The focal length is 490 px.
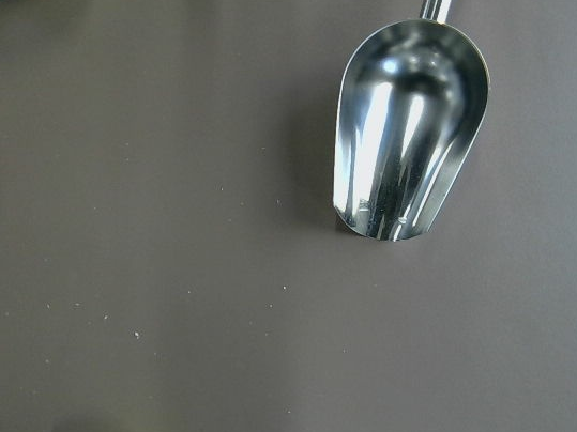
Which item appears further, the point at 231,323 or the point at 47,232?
the point at 47,232

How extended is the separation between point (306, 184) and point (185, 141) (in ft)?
0.321

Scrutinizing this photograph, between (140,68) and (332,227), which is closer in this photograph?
(332,227)

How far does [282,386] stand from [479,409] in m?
0.135

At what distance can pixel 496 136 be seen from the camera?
350mm

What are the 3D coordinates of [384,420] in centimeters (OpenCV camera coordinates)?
(6.6, 14.1, 33.5)

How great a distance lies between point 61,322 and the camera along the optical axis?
0.372m

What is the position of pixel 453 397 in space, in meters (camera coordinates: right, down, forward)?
(0.112, 0.124, 0.331)

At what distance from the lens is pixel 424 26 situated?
0.319 meters

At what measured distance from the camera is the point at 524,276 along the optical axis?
13.20 inches

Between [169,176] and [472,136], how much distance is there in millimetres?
218

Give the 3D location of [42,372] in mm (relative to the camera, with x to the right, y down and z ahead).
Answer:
(-180, 115, 368)

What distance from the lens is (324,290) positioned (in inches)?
13.83

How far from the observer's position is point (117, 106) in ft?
1.277

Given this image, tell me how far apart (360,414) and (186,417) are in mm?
122

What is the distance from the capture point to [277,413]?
34.4cm

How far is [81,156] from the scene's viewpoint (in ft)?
1.270

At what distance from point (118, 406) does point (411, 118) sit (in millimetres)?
293

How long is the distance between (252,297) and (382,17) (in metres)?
0.231

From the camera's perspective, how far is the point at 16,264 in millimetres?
382
